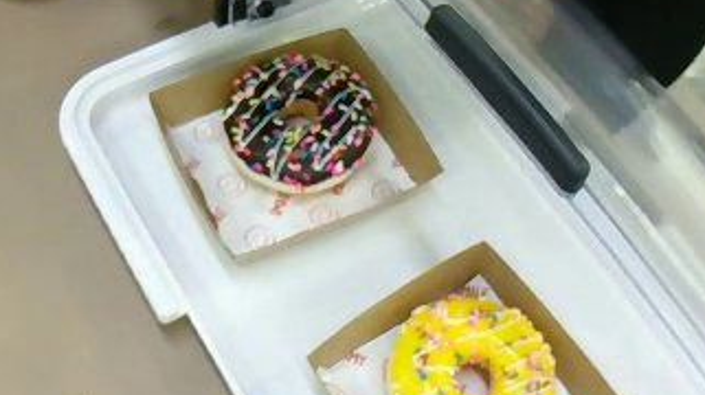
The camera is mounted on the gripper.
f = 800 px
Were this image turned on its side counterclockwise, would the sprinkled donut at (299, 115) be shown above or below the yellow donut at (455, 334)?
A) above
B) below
B) below
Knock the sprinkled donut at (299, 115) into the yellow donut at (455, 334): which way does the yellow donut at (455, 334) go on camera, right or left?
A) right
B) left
A) right
